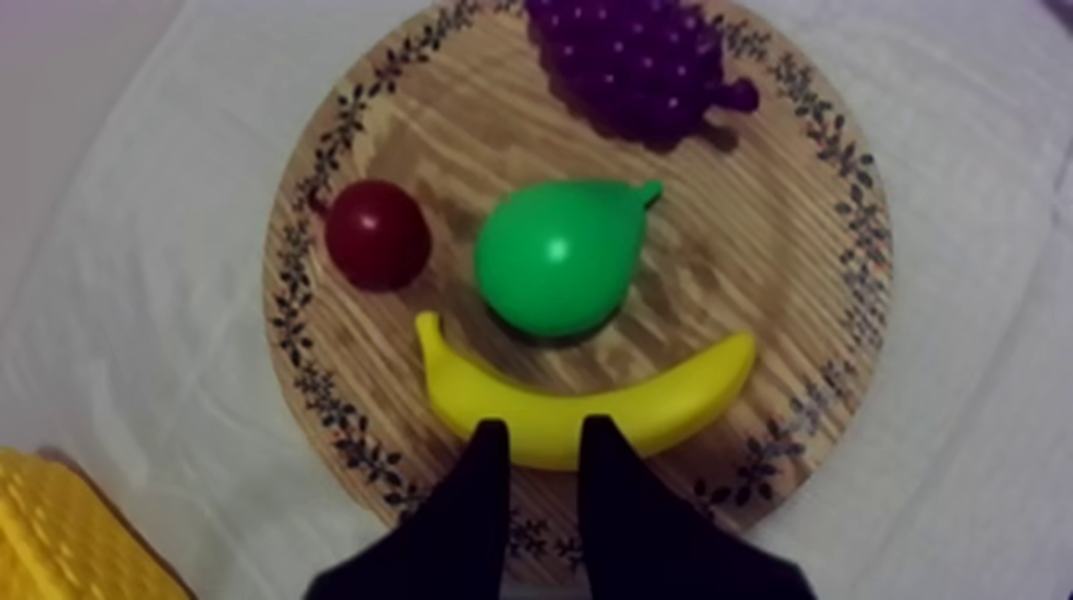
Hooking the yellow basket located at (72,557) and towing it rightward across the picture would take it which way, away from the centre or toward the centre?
Toward the centre

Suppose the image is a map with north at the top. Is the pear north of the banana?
Yes

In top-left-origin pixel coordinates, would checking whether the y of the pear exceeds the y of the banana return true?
No

